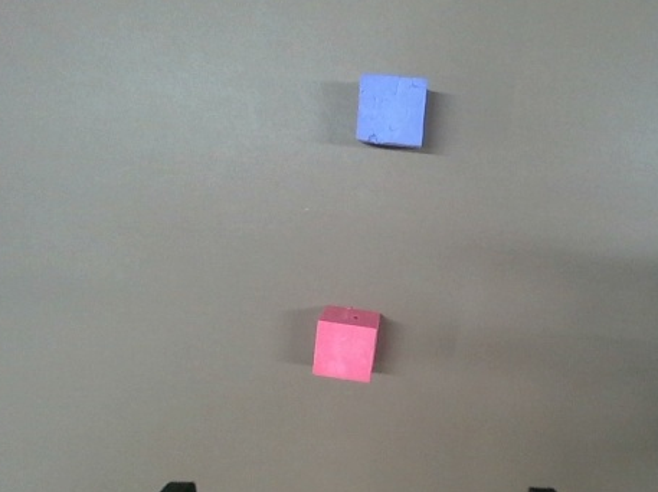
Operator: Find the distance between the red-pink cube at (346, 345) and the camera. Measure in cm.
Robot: 56.8 centimetres.
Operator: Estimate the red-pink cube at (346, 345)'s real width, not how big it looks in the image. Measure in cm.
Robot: 6.4 centimetres.
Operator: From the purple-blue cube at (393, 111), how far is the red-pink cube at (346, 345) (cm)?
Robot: 23.1 centimetres.
